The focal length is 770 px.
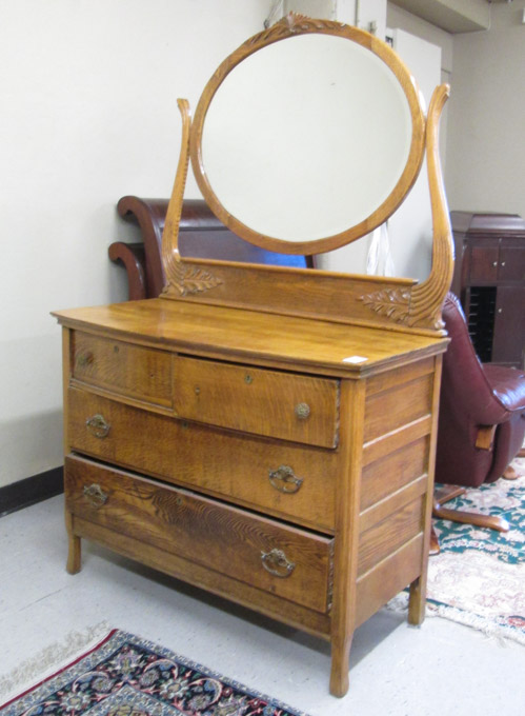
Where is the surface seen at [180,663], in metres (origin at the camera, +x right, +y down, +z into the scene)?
(-0.22, 0.81, 2.02)

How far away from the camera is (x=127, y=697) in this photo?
189 cm

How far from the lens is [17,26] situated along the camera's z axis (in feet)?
8.94

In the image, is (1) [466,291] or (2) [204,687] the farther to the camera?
(1) [466,291]

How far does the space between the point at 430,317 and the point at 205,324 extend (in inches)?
24.8

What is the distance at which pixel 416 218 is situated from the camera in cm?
431

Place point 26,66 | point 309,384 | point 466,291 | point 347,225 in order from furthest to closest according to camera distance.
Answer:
point 466,291, point 26,66, point 347,225, point 309,384

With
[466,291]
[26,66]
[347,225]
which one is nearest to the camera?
[347,225]

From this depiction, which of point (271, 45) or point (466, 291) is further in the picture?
point (466, 291)

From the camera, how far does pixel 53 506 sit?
302cm

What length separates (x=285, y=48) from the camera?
2.32 metres

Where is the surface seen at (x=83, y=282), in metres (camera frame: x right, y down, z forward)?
(-0.73, -0.31, 3.12)

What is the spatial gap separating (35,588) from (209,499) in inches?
28.9

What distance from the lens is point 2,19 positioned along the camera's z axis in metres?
2.67

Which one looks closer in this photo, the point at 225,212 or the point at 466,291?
the point at 225,212

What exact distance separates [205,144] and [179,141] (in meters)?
0.95

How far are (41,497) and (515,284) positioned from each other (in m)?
3.06

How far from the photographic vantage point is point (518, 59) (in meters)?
5.21

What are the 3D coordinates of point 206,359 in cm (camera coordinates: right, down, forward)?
(-15, 0, 200)

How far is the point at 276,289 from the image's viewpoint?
2.32m

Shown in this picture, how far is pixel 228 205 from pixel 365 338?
0.73m

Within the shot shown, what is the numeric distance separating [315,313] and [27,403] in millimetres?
1350

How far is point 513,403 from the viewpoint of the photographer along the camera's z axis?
8.78 feet
